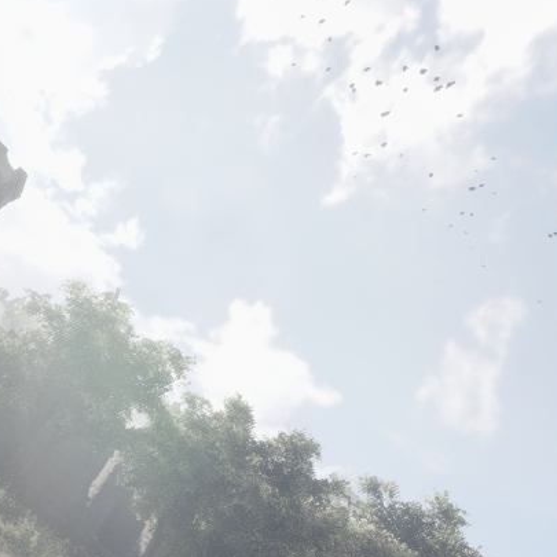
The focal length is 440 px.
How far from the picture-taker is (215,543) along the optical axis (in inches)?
631

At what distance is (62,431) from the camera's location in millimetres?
17874

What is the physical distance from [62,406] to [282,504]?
9.08 m

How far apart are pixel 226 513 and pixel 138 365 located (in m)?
7.86

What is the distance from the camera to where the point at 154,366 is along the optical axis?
59.1ft

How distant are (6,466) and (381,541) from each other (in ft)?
61.3

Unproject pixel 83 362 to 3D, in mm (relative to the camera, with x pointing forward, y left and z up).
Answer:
(18515, 8569, -3546)

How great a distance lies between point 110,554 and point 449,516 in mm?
18733

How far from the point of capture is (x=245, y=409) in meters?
18.2

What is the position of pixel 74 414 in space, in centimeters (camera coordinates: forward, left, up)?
(1821, 870, -563)

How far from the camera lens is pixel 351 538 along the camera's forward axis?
17.0 meters

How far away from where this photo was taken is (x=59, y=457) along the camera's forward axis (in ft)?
80.5

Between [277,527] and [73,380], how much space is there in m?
8.82

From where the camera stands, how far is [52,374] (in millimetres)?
16705

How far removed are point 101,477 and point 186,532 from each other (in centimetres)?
1278

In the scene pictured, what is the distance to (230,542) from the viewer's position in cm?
1475

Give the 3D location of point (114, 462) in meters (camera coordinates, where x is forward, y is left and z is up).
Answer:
(26.83, 10.15, -10.98)

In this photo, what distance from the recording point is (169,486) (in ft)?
54.6
